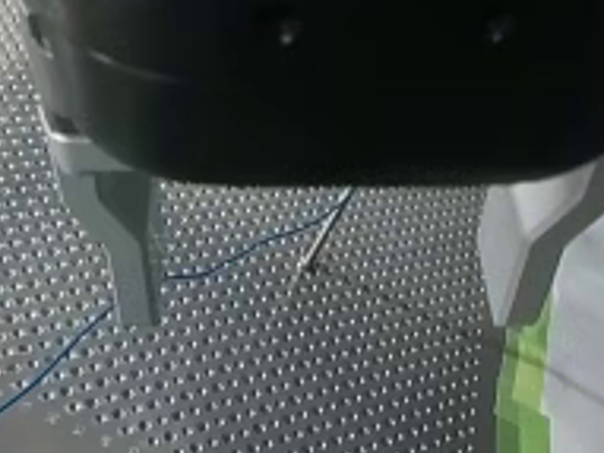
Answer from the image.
farther from camera: the surface at (507, 372) than the surface at (1, 413)? Return JSON.
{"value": true}
Quick one: depth of the surface at (169, 356) (cm)? Return JSON.
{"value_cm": 72.2}
Looking at this photo, is the surface at (7, 331) farther from the camera than the surface at (554, 403)? Return JSON.
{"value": false}
Please compute the straight-line distance between the surface at (169, 356) and the surface at (456, 413). In cm, please. Return JSON.
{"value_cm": 25.0}
Tell me the distance between the surface at (554, 403) and the surface at (7, 331). In cm, please. Return JSON.
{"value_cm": 48.3}
